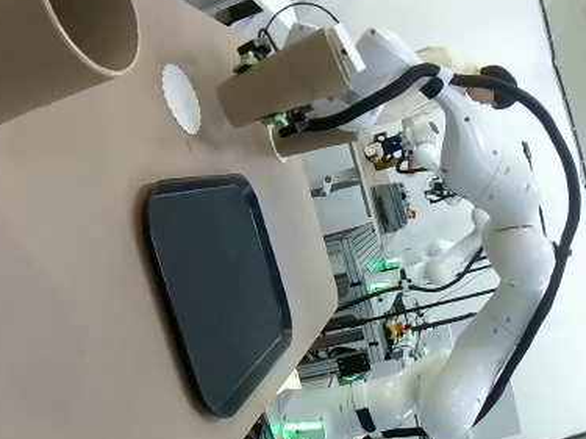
Q: Depth to the spot at (564,377), please. [inches] Use a full sentence.
A: The spot at (564,377) is at a depth of 128.8 inches.
Q: Is the spot at (88,97) more distant from the camera than 50 inches?
A: no
Q: The spot at (585,67) — depth? [inches] Use a full sentence.
A: The estimated depth of the spot at (585,67) from the camera is 148.9 inches.
Q: Which of the spot at (83,199) and the spot at (563,372) is at the front, depth-wise? Use a full sentence.
A: Between the spot at (83,199) and the spot at (563,372), the lens is nearest to the spot at (83,199).
Q: Quick one: the spot at (107,142) nearer the lens than the spot at (147,135)?
A: yes
Q: How far do you reckon the spot at (107,142) is from the spot at (563,372)? [inches] Use a full sentence.
A: As the crow flies, the spot at (107,142) to the spot at (563,372) is 138.4 inches.
